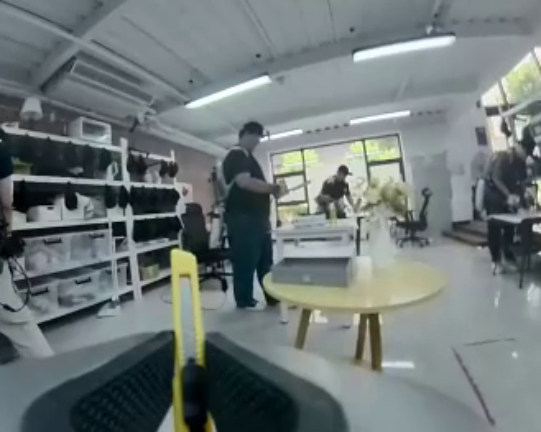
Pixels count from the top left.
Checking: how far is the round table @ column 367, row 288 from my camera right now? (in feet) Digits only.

2.4

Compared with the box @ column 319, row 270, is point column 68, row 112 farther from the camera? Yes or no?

Yes

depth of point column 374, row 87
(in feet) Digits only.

14.6

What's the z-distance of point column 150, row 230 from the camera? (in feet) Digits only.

10.1

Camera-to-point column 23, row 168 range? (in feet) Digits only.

4.9

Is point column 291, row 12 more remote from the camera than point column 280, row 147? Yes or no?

No

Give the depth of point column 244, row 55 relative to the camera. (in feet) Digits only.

9.6

